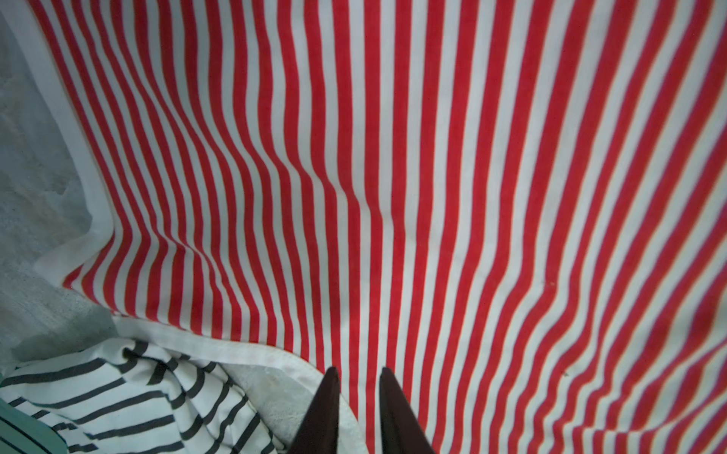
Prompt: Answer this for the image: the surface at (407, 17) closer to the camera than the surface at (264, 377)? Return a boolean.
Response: true

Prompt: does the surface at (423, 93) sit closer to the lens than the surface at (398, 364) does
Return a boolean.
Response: true

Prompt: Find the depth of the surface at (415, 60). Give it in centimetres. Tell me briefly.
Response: Roughly 8.7 cm from the viewpoint.

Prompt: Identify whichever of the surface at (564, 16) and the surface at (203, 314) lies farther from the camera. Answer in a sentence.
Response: The surface at (203, 314) sits farther back.

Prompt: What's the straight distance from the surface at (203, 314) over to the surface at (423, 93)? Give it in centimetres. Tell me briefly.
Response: Close to 16.3 cm.

